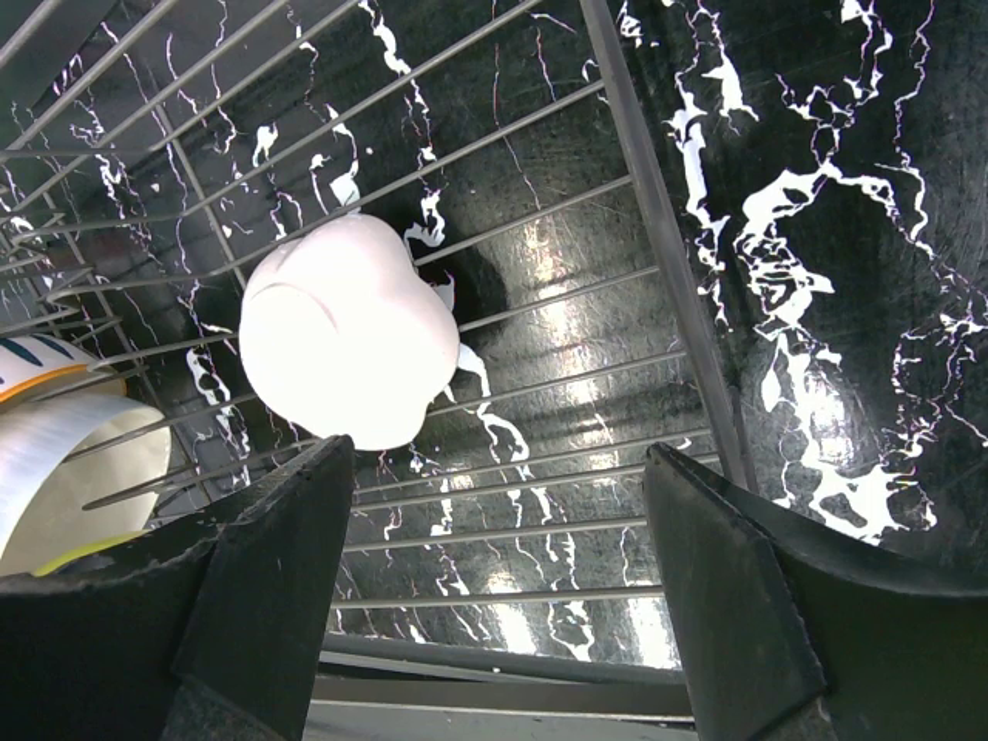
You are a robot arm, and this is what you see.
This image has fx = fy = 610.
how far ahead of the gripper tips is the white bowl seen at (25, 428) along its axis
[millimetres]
Around 63 millimetres.
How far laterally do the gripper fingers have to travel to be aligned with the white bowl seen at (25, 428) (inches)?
7.7 inches left.
